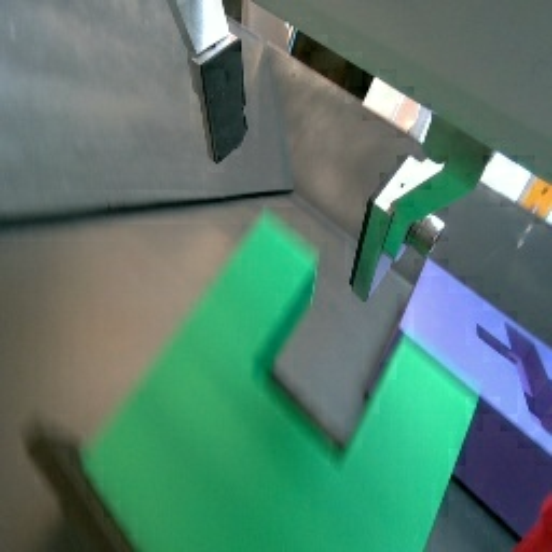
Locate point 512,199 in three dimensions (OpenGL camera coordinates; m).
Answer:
(0.366, 0.086, -0.503)

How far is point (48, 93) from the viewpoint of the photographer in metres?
0.253

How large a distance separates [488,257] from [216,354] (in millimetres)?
483

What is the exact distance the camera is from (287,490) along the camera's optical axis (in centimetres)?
10.7

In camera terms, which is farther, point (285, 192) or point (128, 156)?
point (285, 192)

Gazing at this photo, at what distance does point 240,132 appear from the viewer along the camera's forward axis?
0.153 m

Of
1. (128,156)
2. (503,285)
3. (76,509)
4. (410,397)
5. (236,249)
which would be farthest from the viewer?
(503,285)

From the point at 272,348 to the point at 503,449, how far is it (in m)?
0.187

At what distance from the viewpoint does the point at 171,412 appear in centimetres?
11.6

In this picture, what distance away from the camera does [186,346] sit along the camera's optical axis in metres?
0.126

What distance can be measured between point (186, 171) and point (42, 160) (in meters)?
0.148

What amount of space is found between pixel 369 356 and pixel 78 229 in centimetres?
26.0

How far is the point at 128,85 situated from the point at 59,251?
15.3 cm

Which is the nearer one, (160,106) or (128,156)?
(128,156)

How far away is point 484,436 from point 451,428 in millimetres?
145

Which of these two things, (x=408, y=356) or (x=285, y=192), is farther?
(x=285, y=192)

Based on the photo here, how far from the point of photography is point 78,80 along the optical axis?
27.5cm

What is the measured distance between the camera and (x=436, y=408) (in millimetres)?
117

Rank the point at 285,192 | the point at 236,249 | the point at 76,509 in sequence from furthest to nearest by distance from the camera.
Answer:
the point at 285,192, the point at 236,249, the point at 76,509

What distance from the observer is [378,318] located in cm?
38.5

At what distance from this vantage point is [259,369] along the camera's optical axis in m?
0.132

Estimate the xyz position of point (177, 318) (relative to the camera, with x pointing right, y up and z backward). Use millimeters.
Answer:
(-64, -22, -235)

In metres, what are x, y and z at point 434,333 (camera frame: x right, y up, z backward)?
(0.130, -0.034, -0.265)
